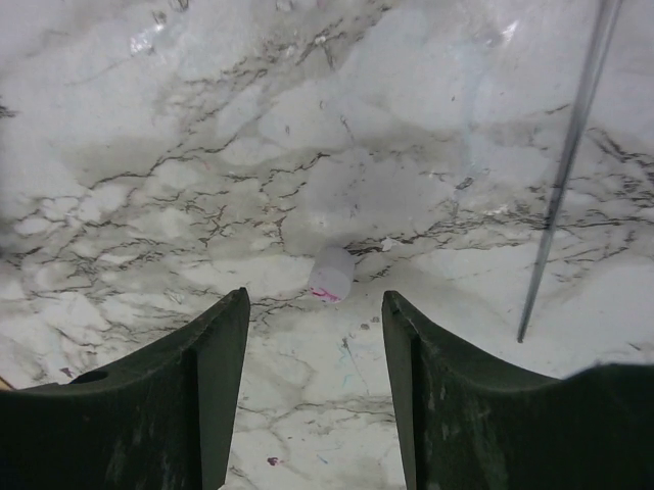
> How far does the small white cylinder sit from the gripper fingertips (centimetres)? A rough figure will do.
3 cm
